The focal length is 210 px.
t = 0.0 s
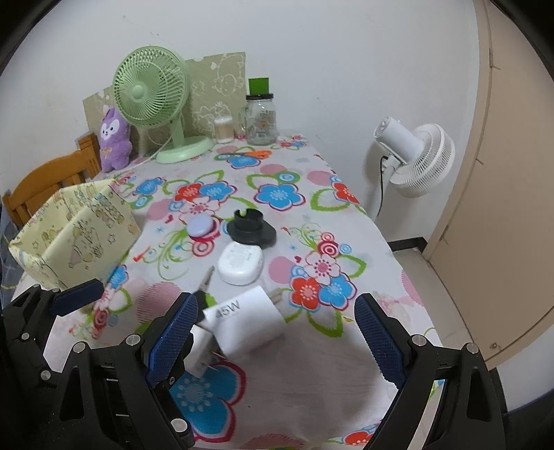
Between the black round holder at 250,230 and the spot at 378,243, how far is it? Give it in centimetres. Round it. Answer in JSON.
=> {"result_cm": 16}
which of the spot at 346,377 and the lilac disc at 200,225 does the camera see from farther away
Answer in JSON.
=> {"result": "lilac disc at 200,225"}
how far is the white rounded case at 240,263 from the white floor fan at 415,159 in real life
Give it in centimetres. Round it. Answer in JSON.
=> {"result_cm": 64}
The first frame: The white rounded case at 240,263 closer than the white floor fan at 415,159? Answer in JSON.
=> {"result": true}
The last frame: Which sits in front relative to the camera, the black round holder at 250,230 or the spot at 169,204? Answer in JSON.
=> {"result": "black round holder at 250,230"}
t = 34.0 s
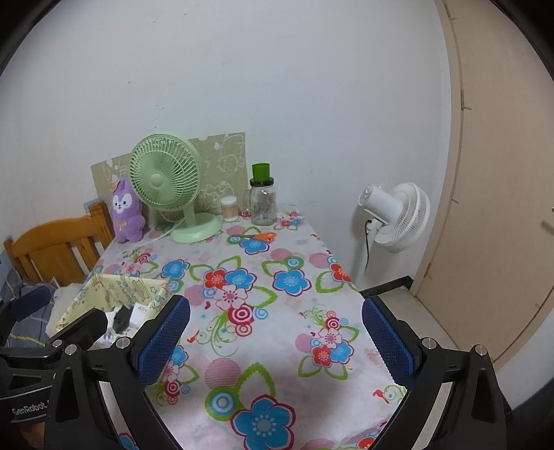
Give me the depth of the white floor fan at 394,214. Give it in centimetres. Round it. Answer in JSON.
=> {"result_cm": 69}
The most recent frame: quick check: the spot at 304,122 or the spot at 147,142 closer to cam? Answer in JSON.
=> {"result": "spot at 147,142"}
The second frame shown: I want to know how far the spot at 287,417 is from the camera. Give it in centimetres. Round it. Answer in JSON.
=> {"result_cm": 21}
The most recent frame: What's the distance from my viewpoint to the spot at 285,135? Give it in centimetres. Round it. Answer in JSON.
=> {"result_cm": 67}
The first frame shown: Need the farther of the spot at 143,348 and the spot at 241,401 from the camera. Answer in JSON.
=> {"result": "spot at 241,401"}
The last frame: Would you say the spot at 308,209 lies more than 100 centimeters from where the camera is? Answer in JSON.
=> {"result": false}
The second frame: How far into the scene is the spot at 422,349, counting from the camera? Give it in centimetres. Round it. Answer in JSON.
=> {"result_cm": 6}
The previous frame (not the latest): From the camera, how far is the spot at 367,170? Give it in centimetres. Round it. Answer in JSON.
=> {"result_cm": 78}
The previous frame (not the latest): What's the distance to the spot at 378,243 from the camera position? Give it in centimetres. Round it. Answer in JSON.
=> {"result_cm": 25}
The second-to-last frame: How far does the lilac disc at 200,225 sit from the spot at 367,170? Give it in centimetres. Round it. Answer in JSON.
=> {"result_cm": 74}
